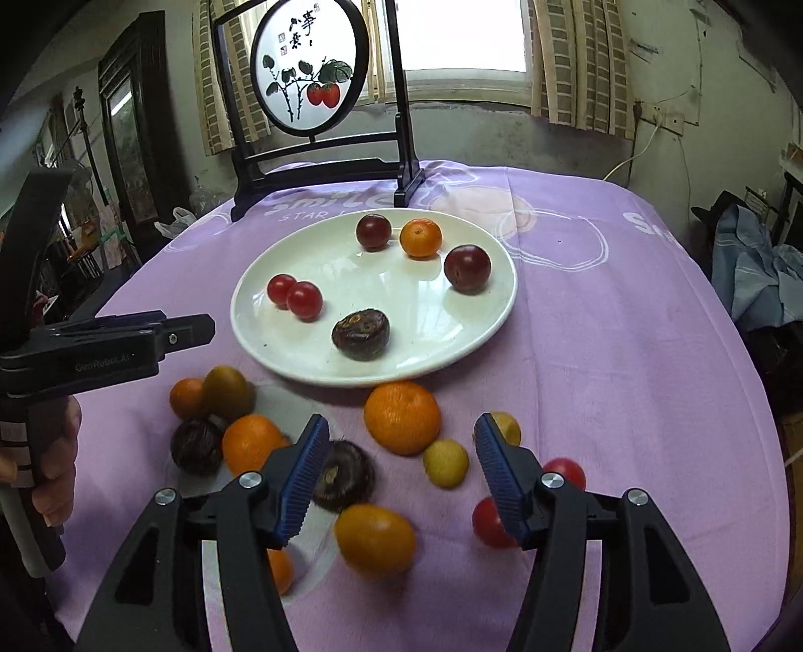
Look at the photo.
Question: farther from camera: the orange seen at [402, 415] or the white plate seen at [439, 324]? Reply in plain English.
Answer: I'd go with the white plate.

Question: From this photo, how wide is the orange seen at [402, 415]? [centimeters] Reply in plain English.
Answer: Just about 4.4 centimetres.

